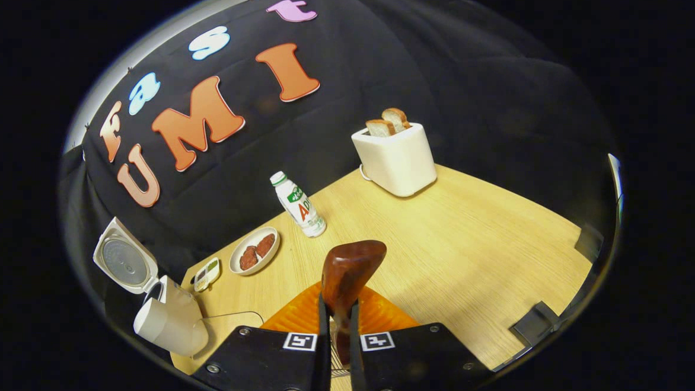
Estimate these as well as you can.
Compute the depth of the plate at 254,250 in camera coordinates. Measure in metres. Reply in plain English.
The camera depth at the plate at 254,250 is 0.505 meters.
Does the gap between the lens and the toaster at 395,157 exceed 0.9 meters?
No
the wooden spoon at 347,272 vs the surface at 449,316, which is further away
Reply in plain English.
Out of the wooden spoon at 347,272 and the surface at 449,316, the one further from the camera is the surface at 449,316.
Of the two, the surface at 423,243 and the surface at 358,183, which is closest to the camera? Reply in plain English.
Between the surface at 423,243 and the surface at 358,183, the one more in the foreground is the surface at 423,243.
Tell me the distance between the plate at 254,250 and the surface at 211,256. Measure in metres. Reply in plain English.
A string stretched from the plate at 254,250 to the surface at 211,256 would measure 0.371 meters.
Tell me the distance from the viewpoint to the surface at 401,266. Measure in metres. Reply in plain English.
The camera depth at the surface at 401,266 is 0.266 meters.
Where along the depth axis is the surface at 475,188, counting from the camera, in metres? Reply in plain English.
In this image, the depth of the surface at 475,188 is roughly 0.320 meters.
